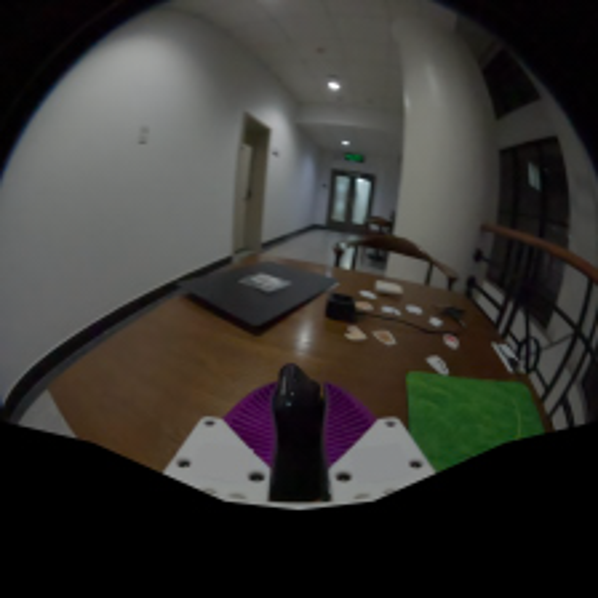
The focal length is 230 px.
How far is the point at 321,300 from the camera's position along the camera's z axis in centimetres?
46.6

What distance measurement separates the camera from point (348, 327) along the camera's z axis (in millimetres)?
380

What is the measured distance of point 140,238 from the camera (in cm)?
147.1

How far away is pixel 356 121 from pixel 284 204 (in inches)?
87.45

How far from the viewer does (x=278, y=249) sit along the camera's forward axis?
3.96 meters

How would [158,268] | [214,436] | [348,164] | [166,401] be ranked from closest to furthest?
[214,436], [166,401], [158,268], [348,164]

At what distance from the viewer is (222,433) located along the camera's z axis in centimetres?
8.7

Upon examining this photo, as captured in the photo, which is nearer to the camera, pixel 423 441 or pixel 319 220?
pixel 423 441

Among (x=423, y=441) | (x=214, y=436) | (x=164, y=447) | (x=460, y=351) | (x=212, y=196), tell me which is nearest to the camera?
(x=214, y=436)

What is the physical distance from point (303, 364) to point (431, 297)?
0.45 m

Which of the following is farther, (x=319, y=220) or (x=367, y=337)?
(x=319, y=220)

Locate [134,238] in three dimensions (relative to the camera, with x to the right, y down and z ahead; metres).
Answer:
(-1.262, -0.454, 1.416)

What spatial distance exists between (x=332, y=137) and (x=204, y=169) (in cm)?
389.3

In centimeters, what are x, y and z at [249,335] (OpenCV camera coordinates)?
(-7.2, 5.3, 32.9)

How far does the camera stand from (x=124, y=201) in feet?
3.92

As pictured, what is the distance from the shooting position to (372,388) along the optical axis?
249 millimetres

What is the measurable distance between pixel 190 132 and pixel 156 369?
2204 millimetres

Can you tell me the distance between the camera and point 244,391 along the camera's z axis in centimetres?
22.9

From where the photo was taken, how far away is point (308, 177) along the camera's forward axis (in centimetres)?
525.5

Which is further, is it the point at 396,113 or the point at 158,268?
the point at 396,113

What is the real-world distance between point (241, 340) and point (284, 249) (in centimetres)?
378.8

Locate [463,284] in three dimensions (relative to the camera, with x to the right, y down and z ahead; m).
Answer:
(1.094, -0.093, 1.279)

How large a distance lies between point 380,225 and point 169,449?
14.170 feet
